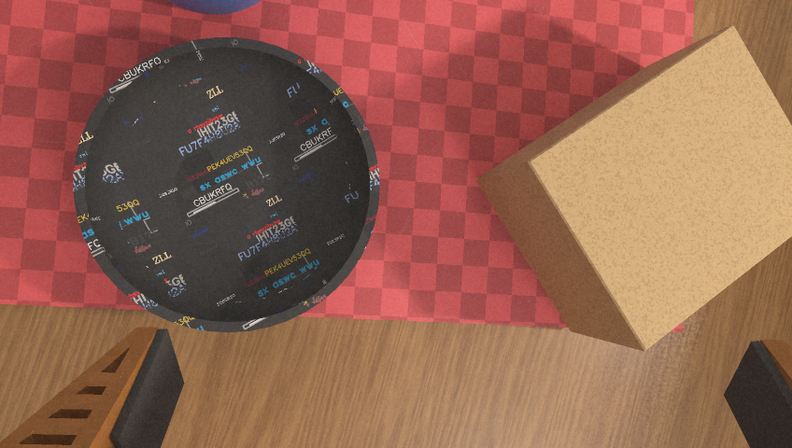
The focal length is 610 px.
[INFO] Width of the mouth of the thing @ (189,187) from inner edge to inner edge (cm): 12
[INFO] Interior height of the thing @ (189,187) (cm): 3
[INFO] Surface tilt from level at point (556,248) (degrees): 90
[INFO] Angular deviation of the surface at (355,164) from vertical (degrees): 33
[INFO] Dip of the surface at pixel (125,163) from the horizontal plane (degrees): 39
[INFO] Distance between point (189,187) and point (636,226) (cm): 21
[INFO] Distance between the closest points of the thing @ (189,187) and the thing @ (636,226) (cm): 6
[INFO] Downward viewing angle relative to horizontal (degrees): 78
